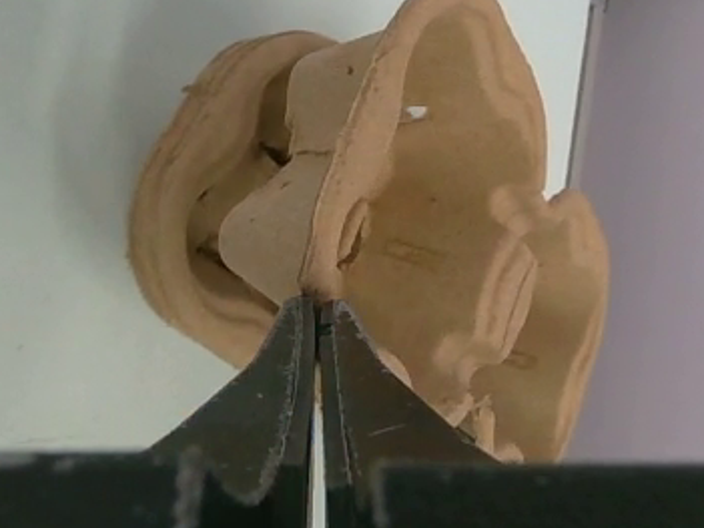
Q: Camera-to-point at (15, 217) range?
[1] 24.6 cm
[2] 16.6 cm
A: 1
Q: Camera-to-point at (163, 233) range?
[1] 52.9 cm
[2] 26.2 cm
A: 2
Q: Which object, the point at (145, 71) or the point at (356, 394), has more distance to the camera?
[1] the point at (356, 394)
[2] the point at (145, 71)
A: 2
